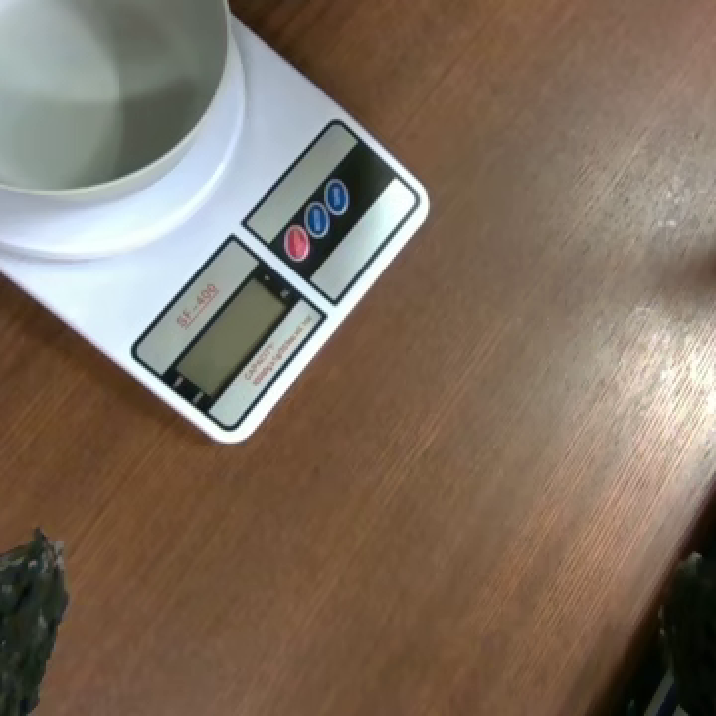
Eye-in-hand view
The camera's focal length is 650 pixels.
**By how much should the gripper move forward to bring its tips level with the scale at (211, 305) in mm?**
about 191 millimetres

**is the gripper right of the scale
Yes or no?**
yes

